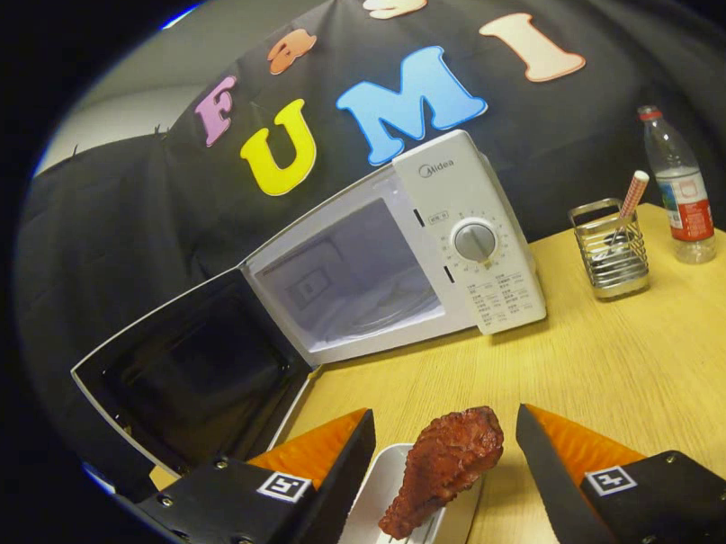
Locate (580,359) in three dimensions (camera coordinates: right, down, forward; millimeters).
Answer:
(186, 87, 194)

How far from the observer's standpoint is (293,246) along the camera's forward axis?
40.3 cm

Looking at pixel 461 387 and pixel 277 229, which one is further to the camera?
pixel 277 229

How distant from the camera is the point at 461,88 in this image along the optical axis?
55.0 cm

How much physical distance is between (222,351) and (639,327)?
1.654 ft

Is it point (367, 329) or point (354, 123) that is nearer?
point (367, 329)

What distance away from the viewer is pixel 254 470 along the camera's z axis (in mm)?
70

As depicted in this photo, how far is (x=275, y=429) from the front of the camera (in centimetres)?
36.5

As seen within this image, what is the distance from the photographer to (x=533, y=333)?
27.1 cm

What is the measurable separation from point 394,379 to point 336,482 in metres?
0.286

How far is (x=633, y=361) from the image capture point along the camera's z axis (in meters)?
0.149

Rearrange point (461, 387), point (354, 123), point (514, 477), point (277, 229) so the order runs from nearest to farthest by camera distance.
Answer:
point (514, 477)
point (461, 387)
point (354, 123)
point (277, 229)

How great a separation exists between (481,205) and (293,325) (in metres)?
0.374

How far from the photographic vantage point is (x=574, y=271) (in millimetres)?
330

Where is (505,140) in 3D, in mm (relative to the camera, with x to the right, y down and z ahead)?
(290, -349, 543)

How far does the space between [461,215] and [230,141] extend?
1.041m

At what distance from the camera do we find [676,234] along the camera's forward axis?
18.7 cm

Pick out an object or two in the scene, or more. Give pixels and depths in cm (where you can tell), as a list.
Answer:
- drumstick (443,471)
- tabletop (670,357): 12.2 cm
- open Midea microwave (399,248)
